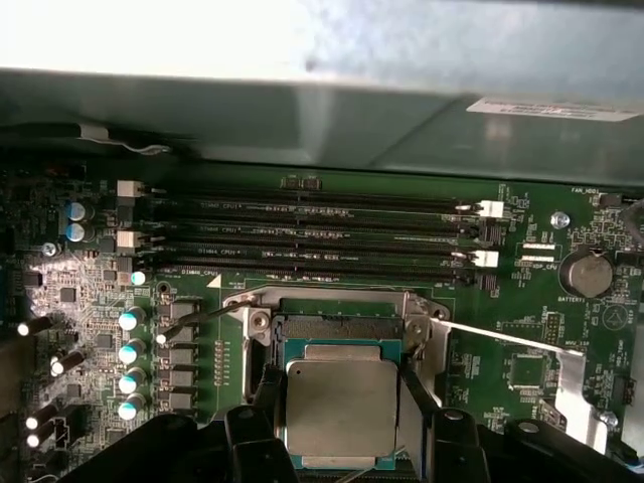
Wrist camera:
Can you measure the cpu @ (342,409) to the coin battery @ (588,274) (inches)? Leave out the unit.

5.0

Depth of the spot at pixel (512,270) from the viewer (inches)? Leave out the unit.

7.2

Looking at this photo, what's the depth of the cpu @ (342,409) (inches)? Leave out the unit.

6.0

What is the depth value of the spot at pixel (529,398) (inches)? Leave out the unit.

7.5

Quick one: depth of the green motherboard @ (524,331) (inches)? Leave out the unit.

7.4

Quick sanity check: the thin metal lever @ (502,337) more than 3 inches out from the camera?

yes

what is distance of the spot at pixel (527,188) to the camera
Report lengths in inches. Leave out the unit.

7.1

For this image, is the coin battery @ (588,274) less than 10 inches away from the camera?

yes

